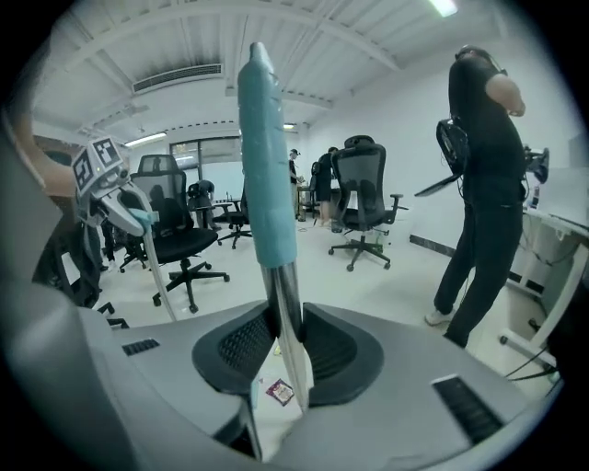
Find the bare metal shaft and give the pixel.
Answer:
(284, 303)

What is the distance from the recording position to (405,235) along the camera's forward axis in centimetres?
166.6

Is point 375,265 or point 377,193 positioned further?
point 375,265

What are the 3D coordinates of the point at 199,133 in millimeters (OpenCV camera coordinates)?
(-2665, -2868, 3108)

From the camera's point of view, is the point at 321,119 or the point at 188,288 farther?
the point at 321,119

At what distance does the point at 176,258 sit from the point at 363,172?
1.499m

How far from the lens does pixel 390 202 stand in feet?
6.249

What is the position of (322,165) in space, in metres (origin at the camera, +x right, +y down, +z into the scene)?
(0.563, -1.165, 2.249)

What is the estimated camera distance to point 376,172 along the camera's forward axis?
94.0cm

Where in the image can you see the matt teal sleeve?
(266, 166)

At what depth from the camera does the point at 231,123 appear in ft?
10.655

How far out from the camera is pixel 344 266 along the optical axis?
1294mm

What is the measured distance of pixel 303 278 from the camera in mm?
1168

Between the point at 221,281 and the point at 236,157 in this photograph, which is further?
the point at 236,157

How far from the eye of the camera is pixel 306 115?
3.172m

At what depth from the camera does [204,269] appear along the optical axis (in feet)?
4.399

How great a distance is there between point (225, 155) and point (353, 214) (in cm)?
427.3

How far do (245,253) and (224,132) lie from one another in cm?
390.6

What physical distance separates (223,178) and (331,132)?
11.009ft
